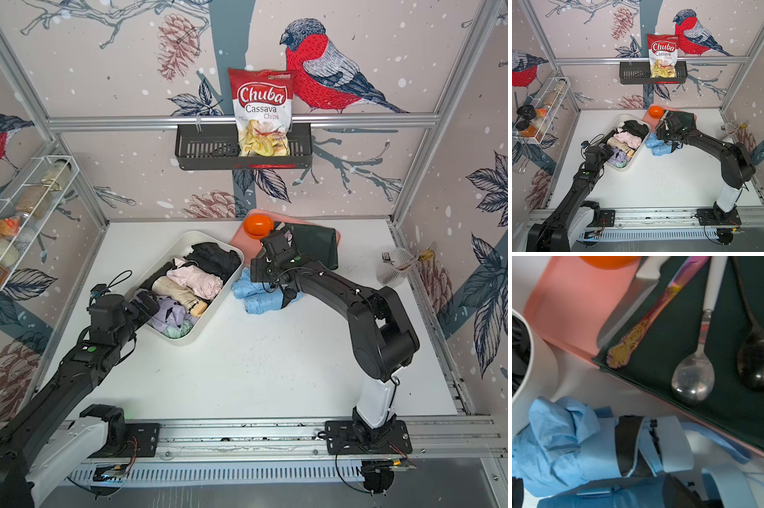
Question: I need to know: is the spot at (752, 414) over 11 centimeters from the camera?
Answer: yes

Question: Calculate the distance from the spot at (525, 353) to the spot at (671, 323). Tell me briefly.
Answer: Close to 16.4 centimeters.

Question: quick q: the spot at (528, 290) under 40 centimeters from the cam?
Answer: yes

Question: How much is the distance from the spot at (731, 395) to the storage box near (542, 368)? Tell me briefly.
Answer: 19.0 centimeters

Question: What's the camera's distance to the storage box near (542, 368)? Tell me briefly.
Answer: Estimated at 14.9 centimeters.

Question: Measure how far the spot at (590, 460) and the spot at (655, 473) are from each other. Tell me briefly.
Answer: 5.5 centimeters or so.

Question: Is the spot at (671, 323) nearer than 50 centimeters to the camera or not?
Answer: yes

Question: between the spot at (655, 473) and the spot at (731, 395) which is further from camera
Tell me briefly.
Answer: Farther: the spot at (731, 395)

